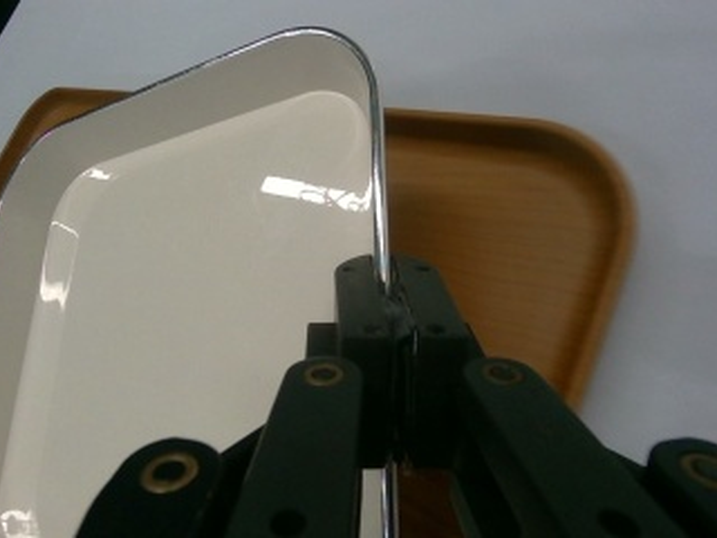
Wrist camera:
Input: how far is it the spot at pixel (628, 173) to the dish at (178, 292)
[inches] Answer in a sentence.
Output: The direct distance between the spot at pixel (628, 173) and the dish at (178, 292) works out to 6.0 inches.
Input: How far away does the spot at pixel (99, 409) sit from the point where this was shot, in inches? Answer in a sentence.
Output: The spot at pixel (99, 409) has a depth from the camera of 7.0 inches.
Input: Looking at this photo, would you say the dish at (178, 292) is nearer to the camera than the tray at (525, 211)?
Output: no
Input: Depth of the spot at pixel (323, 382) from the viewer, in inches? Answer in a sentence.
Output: The spot at pixel (323, 382) lies at roughly 2.7 inches from the camera.
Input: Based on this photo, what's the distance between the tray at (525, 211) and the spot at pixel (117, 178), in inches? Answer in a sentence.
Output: The distance of the tray at (525, 211) from the spot at pixel (117, 178) is about 6.7 inches.
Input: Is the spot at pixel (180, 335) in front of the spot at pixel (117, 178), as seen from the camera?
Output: yes
